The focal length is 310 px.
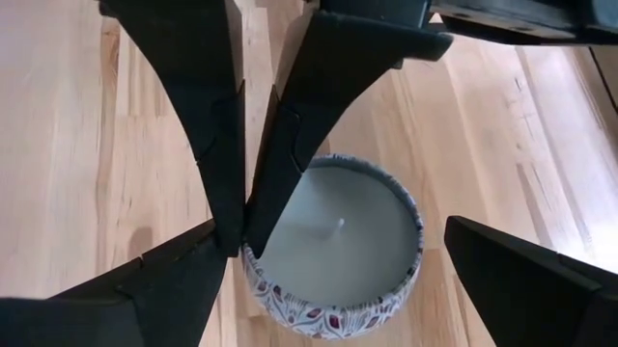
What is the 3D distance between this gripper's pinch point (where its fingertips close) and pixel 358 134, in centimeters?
16.2

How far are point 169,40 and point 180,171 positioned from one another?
20.0cm

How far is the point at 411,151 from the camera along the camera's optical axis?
264 mm

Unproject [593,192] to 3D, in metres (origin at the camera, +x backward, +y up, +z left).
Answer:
(-0.281, -0.016, -0.252)

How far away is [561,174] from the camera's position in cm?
28.1

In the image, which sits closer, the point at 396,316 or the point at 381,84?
the point at 396,316

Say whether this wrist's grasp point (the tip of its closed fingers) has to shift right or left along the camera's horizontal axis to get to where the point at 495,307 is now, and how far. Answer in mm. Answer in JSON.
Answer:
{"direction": "right", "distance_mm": 38}

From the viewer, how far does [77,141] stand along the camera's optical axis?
22.5cm

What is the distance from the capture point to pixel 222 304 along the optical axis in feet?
0.700

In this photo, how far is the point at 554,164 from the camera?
0.283 m

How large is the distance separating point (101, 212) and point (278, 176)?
210mm

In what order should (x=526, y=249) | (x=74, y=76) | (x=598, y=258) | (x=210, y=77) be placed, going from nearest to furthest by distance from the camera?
1. (x=210, y=77)
2. (x=526, y=249)
3. (x=74, y=76)
4. (x=598, y=258)

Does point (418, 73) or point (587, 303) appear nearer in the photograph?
point (587, 303)

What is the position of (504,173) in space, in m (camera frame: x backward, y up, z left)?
(-0.272, 0.000, -0.165)

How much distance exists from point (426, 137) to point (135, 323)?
255 millimetres

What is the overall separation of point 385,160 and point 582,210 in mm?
185

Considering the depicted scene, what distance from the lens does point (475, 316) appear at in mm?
238

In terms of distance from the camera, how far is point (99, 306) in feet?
0.163

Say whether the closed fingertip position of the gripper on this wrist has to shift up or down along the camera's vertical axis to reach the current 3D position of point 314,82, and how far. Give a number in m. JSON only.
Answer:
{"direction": "up", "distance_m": 0.034}

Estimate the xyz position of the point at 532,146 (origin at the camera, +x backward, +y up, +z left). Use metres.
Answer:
(-0.284, 0.025, -0.198)

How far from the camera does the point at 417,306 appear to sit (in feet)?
0.764

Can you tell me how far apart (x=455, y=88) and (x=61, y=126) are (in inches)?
12.69

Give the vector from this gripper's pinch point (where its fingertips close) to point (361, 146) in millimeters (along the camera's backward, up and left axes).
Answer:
(-149, 42, -27)

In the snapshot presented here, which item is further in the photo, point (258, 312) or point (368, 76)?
point (258, 312)

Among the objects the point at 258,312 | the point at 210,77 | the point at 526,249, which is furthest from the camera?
the point at 258,312

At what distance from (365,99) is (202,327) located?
22.4 centimetres

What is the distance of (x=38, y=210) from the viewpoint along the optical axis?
0.210 meters
